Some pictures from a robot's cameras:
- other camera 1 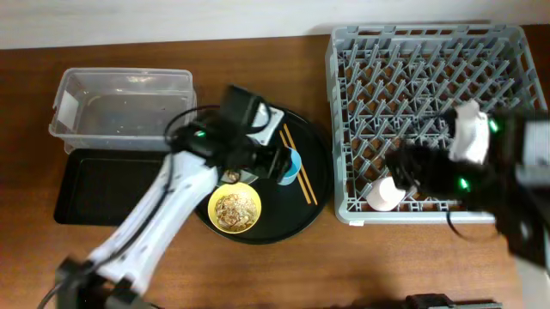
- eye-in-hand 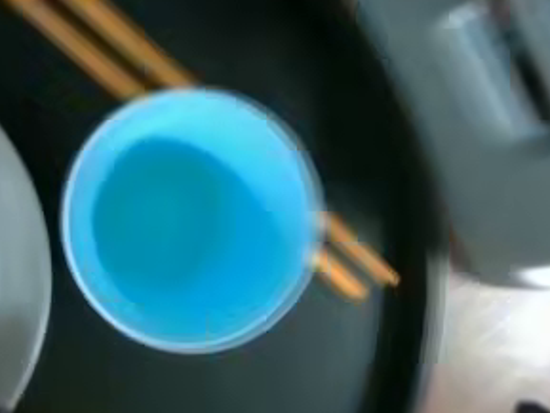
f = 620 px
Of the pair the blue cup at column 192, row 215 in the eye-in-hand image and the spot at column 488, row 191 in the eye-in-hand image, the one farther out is the spot at column 488, row 191 in the eye-in-hand image.
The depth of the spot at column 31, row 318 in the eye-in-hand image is 9.9 inches.
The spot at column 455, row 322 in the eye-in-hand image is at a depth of 13.0 inches.
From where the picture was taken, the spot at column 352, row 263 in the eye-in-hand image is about 12.2 inches away.
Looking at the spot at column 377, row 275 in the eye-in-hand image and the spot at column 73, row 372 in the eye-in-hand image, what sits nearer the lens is the spot at column 73, row 372 in the eye-in-hand image.
